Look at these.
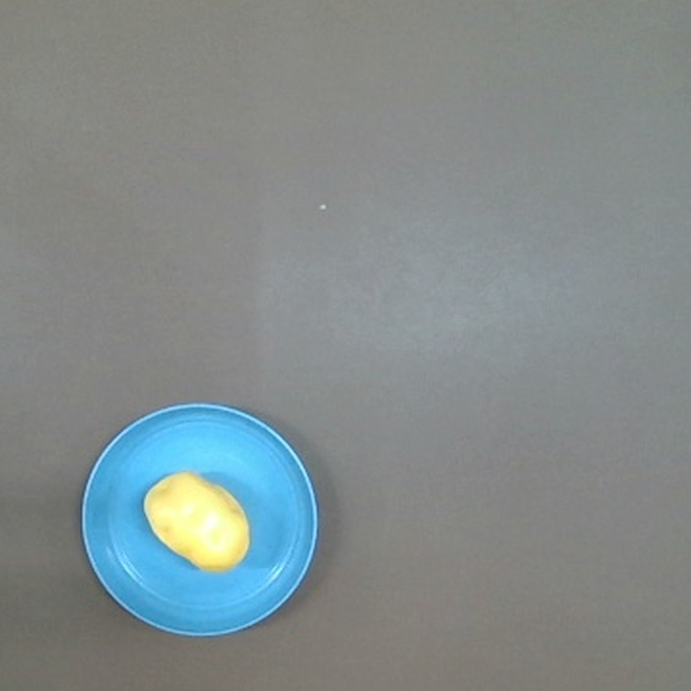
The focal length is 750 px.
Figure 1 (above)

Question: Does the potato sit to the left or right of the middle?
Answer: left

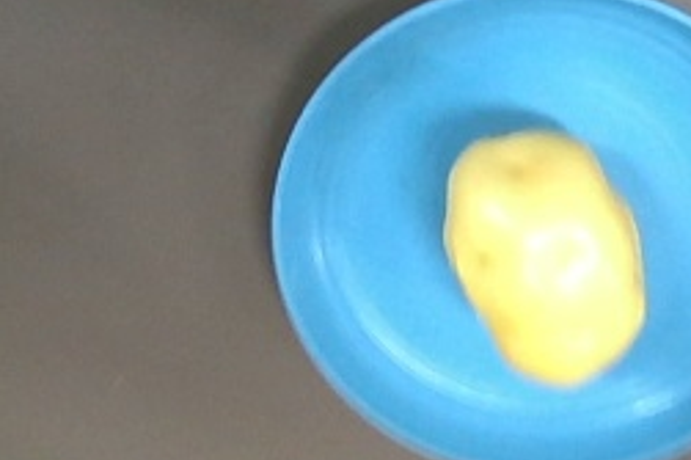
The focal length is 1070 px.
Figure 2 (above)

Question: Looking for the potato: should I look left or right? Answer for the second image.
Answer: right

